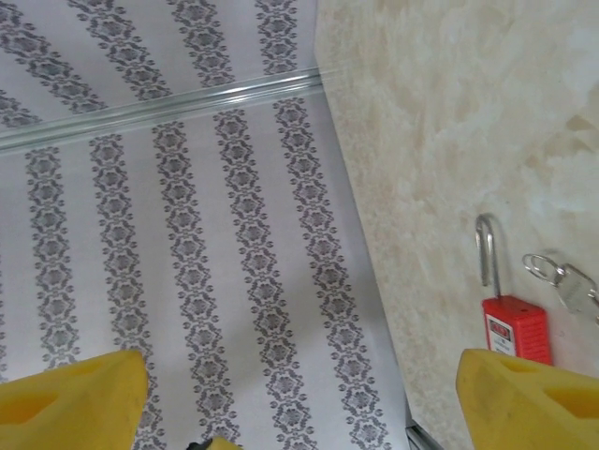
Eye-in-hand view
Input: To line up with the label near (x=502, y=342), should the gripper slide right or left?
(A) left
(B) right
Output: (B) right
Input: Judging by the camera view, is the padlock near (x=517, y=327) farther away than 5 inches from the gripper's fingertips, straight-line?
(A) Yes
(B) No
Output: (A) Yes
